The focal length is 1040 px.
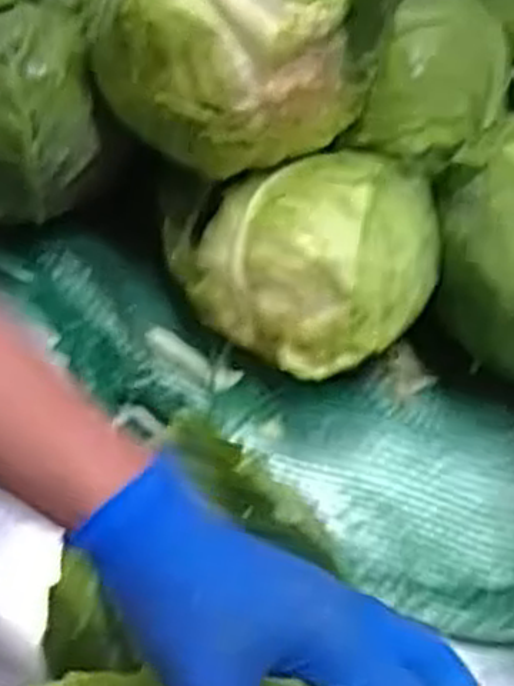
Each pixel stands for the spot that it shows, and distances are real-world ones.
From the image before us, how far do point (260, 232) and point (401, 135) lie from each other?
0.126 metres

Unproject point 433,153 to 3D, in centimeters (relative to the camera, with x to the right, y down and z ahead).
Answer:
(10.5, -11.3, 61.5)

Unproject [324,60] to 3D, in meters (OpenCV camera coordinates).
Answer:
(0.035, -0.145, 0.525)

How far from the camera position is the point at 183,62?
19.76 inches

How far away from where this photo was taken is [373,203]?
1.811 ft

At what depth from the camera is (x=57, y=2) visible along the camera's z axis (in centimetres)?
57.3

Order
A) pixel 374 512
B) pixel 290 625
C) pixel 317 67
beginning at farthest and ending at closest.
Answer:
pixel 374 512 → pixel 317 67 → pixel 290 625

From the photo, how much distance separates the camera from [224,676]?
38.3 cm

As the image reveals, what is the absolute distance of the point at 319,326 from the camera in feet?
1.828

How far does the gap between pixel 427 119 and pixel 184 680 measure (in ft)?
1.196

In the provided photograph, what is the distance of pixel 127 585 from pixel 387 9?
295 millimetres

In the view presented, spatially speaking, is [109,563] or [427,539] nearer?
[109,563]

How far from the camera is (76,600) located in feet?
1.836

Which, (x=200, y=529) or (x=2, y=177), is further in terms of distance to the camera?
(x=2, y=177)

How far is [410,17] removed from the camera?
2.003 feet

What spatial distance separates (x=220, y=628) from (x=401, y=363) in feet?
0.996

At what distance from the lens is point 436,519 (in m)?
0.583

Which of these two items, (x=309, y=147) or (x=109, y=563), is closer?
(x=109, y=563)

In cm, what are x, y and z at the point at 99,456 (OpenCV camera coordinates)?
(-5.9, 4.2, 38.9)

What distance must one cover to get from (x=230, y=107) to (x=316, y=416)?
185 mm

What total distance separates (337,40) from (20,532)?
0.323m

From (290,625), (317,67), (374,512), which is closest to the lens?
(290,625)

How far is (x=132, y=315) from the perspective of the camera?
63.5 cm
